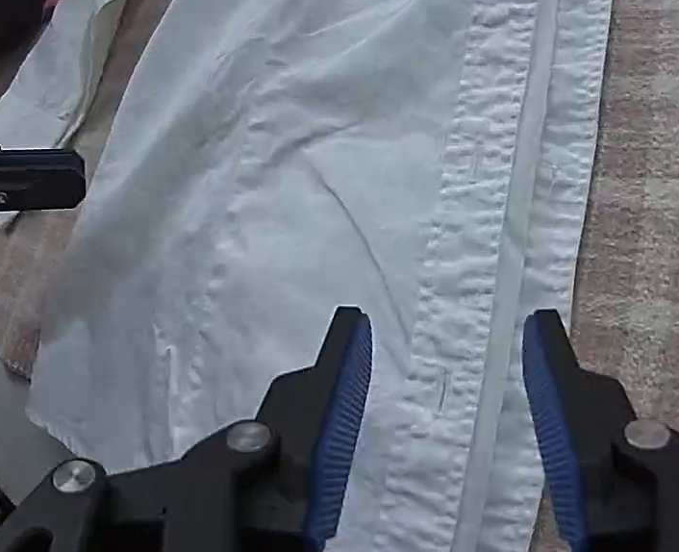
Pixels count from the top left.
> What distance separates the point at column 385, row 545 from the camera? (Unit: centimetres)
15.8 centimetres
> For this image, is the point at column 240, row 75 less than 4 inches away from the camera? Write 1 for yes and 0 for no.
0
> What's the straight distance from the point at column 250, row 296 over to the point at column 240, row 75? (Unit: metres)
0.095 metres
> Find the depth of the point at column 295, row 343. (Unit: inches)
7.5 inches
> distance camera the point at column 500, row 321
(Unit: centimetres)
16.1 centimetres
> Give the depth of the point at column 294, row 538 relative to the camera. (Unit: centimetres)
7.3 centimetres
